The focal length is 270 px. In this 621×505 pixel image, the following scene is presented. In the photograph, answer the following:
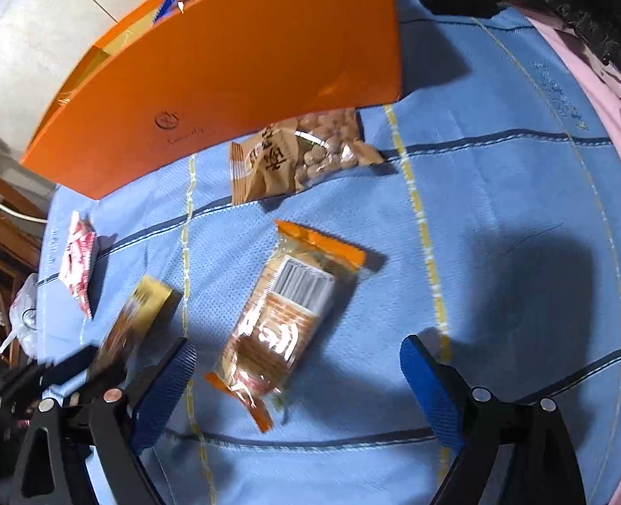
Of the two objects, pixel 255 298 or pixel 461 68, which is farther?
pixel 461 68

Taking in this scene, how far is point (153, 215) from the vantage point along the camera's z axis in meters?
0.199

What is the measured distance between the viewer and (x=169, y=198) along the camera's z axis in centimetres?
19.7

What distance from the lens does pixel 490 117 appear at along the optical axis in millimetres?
144

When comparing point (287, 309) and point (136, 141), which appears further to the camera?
point (136, 141)

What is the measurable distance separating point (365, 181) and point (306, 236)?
0.170 feet

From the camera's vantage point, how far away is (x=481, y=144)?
0.465ft

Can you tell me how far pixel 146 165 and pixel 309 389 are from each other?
223 mm

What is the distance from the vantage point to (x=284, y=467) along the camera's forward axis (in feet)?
0.405

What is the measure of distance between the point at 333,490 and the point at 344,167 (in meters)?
0.192

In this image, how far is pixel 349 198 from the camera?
0.156 m

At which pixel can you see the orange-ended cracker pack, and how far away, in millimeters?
(292, 311), 126 millimeters

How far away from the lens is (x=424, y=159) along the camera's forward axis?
149 mm

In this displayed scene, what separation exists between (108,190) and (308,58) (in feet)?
0.783

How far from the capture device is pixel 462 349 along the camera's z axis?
118 mm

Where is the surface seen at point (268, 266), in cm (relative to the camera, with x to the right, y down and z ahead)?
(-2.1, 0.7, 13.7)

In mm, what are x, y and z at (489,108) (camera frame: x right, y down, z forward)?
(133, -107, 145)

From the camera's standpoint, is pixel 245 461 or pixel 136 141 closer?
pixel 245 461
